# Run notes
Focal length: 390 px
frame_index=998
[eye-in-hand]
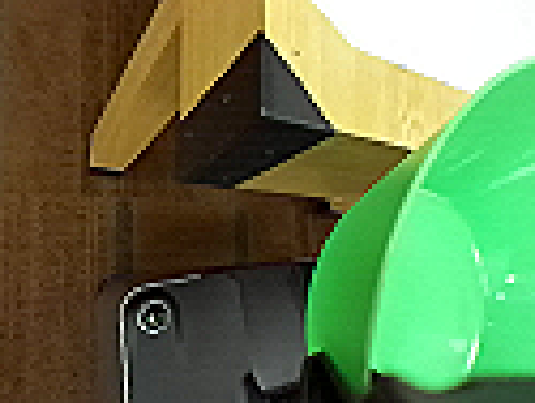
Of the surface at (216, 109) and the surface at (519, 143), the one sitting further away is the surface at (216, 109).
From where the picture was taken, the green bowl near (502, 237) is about eight inches away.
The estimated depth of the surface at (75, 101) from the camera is thirty-six inches.
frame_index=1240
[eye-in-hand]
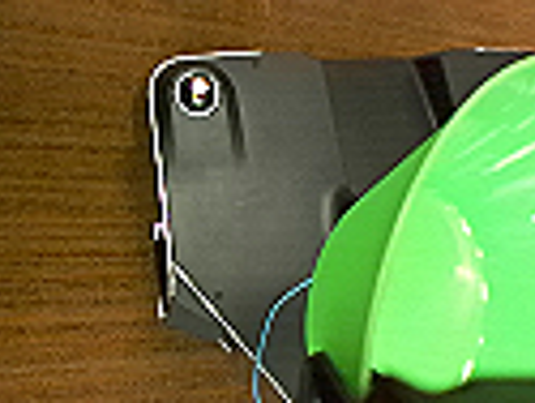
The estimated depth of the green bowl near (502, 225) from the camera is seven inches.
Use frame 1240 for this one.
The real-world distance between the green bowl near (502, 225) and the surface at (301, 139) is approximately thirteen inches.
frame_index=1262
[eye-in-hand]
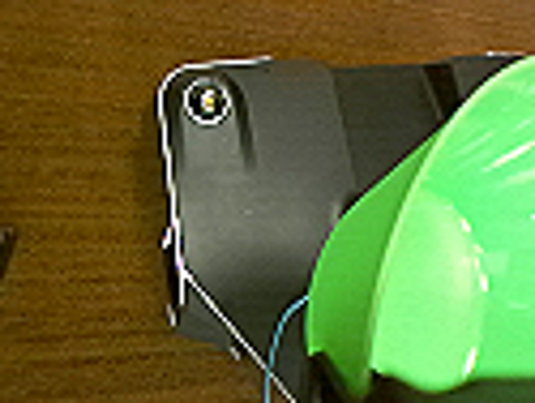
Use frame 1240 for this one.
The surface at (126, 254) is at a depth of twenty-seven inches.
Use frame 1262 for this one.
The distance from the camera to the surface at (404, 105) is twenty-three inches.
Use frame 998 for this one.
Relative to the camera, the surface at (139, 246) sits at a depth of thirty-six inches.
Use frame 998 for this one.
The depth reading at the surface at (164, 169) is thirty-nine inches.
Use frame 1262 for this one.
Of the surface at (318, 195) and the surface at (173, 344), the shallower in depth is the surface at (318, 195).
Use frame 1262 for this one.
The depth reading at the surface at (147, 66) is twenty-nine inches.
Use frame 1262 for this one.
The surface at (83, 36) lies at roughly twenty-eight inches from the camera.
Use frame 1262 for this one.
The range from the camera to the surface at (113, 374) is twenty-six inches.
